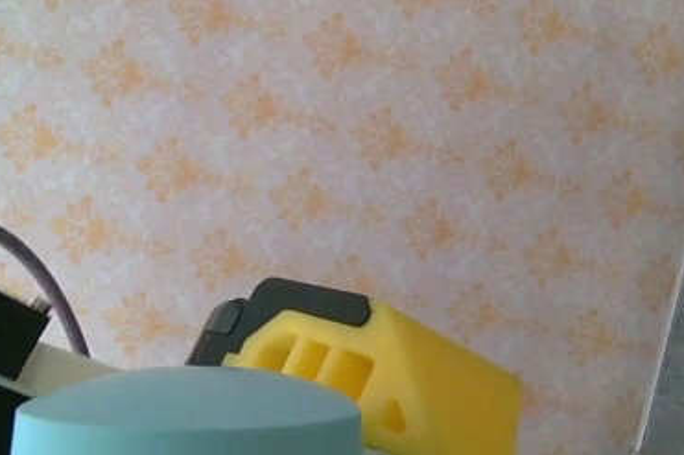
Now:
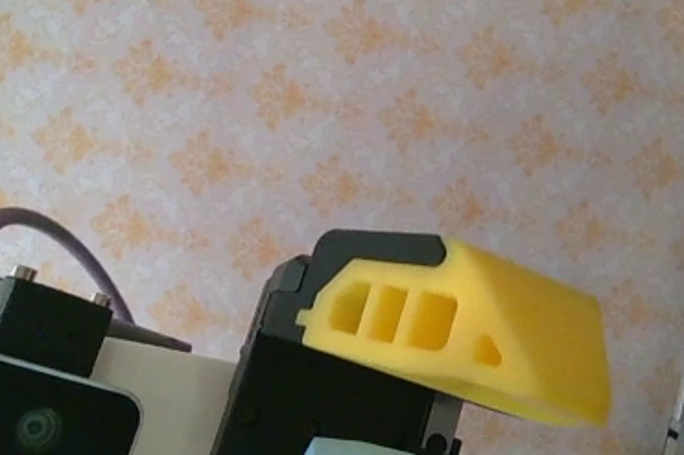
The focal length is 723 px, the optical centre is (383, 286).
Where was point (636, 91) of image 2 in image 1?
[609, 122]
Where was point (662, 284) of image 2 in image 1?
[627, 315]
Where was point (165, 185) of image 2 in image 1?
[129, 189]
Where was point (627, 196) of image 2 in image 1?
[596, 225]
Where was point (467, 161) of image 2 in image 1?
[439, 182]
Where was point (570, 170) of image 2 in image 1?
[541, 197]
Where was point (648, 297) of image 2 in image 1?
[612, 327]
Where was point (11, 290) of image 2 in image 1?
out of view
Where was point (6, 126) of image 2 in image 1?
out of view
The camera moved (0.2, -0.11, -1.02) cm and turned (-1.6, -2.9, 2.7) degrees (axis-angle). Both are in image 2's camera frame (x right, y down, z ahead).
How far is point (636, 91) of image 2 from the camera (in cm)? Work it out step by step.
In image 1: (609, 122)
Lens distortion: small
With the camera's turn undone = (609, 122) rotated by (1.6, 2.9, -2.7) degrees = (643, 86)
Parallax in x = 643 - 636 = 7 px, too small to triangulate
Depth by eye ≈ 69.9 cm
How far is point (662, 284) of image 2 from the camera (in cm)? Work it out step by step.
In image 1: (627, 315)
Lens distortion: small
With the camera's turn undone = (627, 315) rotated by (1.6, 2.9, -2.7) degrees = (669, 283)
Parallax in x = 669 - 662 = 7 px, too small to triangulate
Depth by eye ≈ 72.5 cm
